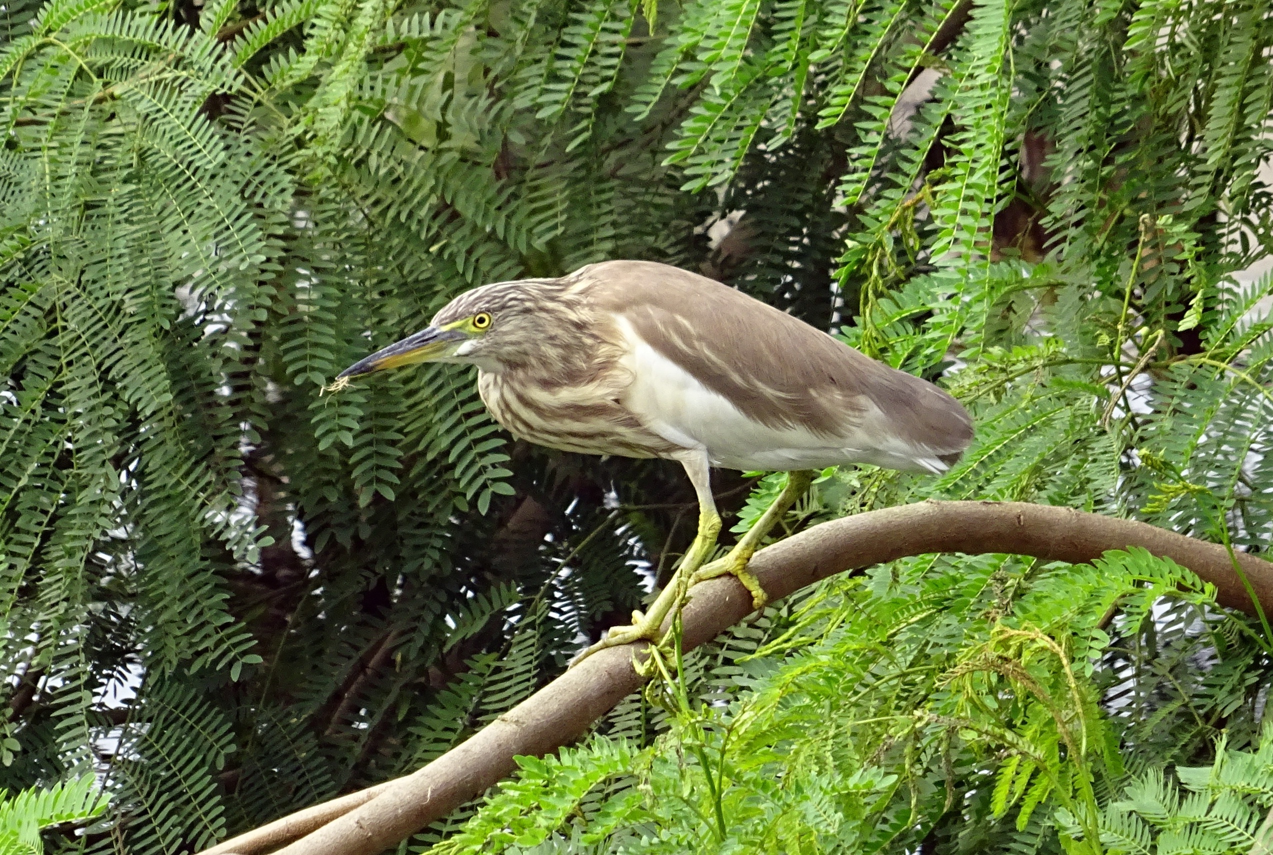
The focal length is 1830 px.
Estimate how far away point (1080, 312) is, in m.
1.284
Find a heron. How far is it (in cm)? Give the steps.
Location: (682, 394)
Edge pixels: (346, 368), (957, 455)
Apparent size = sqrt((957 - 346)**2 + (455 - 368)**2) = 617 px
True size ~ 39.0 cm
Distance from the camera = focal length * true size / apparent size = 1830 * 39.0 / 617 = 115.7 cm
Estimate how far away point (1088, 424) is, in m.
1.182
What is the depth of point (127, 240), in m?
1.309
